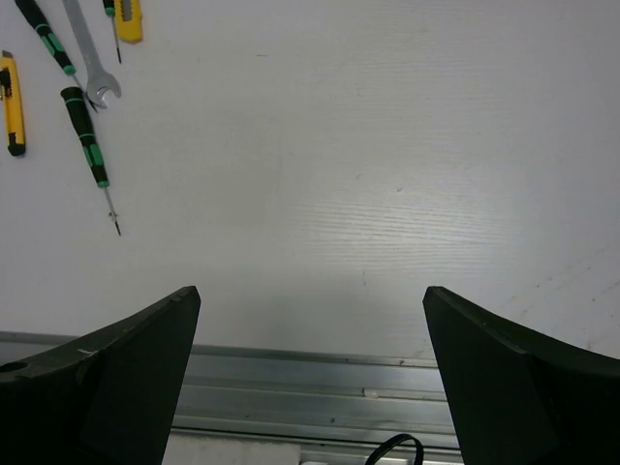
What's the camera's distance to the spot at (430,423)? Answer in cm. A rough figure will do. Roughly 32 cm.
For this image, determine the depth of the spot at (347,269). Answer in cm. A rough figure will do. Estimated at 34 cm.
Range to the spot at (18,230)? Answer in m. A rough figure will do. It's about 0.36 m away.
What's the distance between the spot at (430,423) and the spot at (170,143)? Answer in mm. About 342 mm, straight-line.
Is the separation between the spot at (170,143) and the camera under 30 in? Yes
